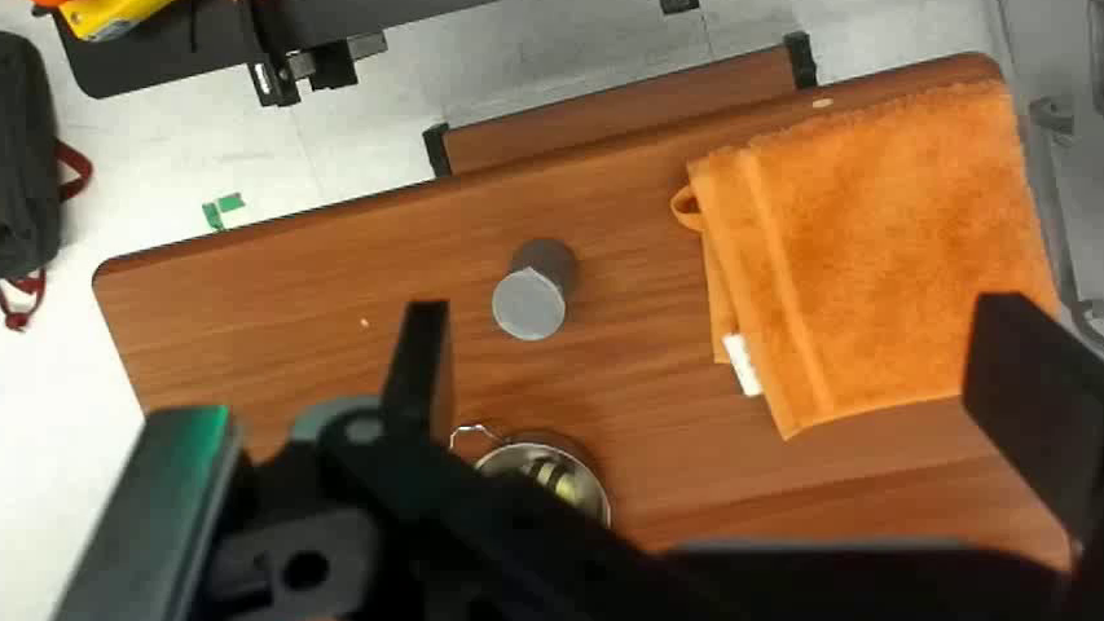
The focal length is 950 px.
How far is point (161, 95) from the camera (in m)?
1.409
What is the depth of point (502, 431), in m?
0.643
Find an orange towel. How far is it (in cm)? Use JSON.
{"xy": [862, 217], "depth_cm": 53.9}
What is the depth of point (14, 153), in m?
1.371
